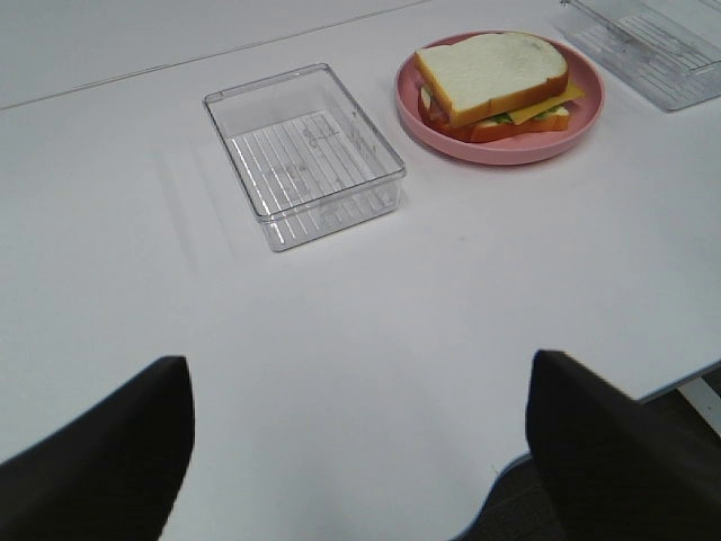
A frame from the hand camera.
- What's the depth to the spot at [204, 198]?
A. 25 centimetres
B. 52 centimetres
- B.
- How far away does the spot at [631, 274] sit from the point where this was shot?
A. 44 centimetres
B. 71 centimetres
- A.
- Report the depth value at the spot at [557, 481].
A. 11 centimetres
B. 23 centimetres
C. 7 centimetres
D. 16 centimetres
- A.
